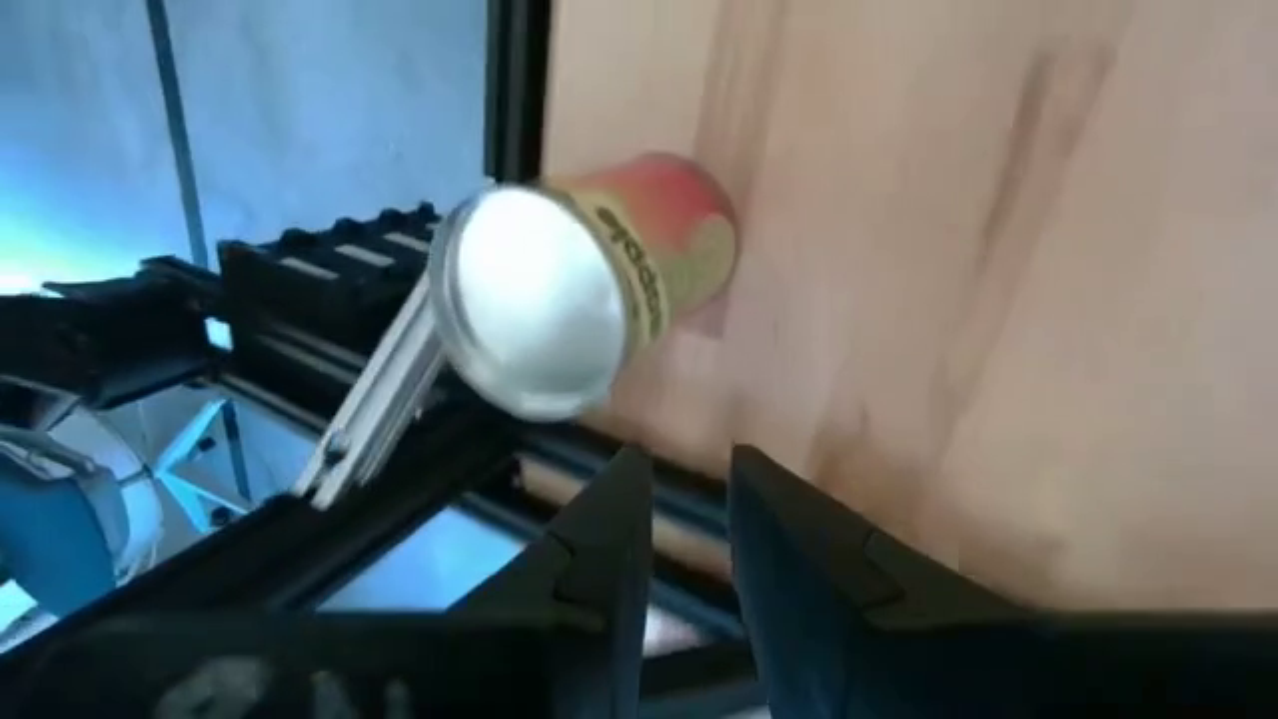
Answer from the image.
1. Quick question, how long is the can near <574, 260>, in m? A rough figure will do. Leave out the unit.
0.11
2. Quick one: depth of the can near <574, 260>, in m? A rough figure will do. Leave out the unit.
0.17
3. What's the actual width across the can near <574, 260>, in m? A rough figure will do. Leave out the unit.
0.06
